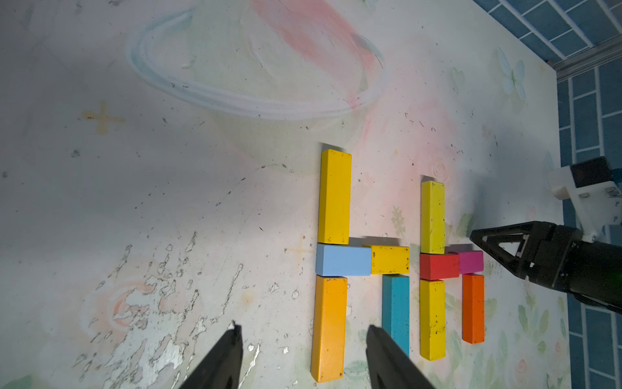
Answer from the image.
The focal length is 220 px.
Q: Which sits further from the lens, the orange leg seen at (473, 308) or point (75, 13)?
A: Looks like the orange leg seen at (473, 308).
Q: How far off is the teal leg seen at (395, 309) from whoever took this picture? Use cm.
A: It's about 24.8 centimetres away.
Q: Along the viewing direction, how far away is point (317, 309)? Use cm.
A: The depth is 21.5 centimetres.
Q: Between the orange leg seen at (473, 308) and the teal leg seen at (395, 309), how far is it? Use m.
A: They're about 0.150 metres apart.
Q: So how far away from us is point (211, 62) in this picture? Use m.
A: Around 0.192 metres.
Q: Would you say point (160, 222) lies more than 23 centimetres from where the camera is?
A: no
